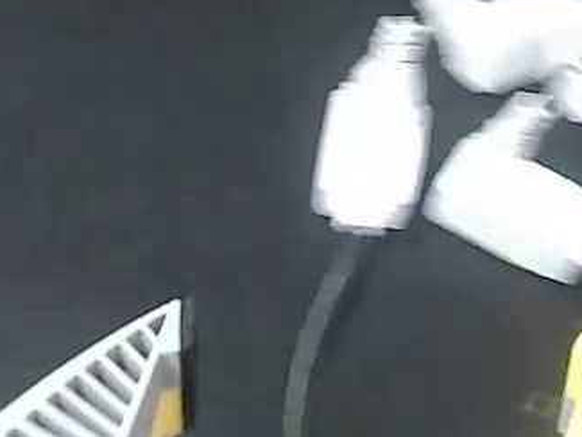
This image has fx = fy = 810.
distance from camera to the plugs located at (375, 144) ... 10.6 inches.
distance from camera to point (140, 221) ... 10.5 inches.
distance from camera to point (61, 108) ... 11.4 inches.
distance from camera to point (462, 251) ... 10.9 inches.
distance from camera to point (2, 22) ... 12.2 inches.
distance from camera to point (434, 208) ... 11.1 inches.
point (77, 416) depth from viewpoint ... 4.0 inches.
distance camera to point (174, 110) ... 11.6 inches.
